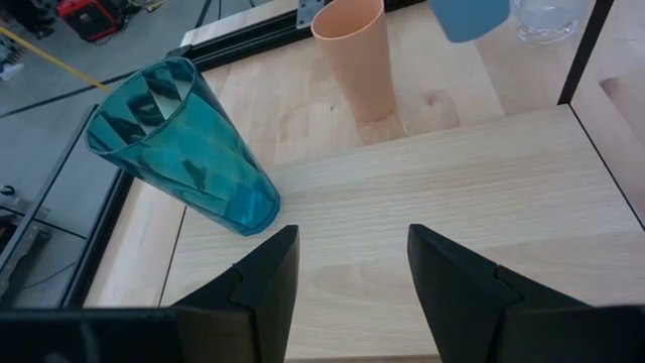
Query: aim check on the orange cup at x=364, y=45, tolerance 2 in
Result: No.
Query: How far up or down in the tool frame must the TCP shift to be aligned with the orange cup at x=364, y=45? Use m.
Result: Up 0.075 m.
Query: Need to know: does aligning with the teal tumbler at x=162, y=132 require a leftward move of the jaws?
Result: Yes.
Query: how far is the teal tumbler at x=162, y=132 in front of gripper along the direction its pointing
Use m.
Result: 0.101 m.
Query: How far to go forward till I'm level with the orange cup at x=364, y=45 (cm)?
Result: 25.2 cm.
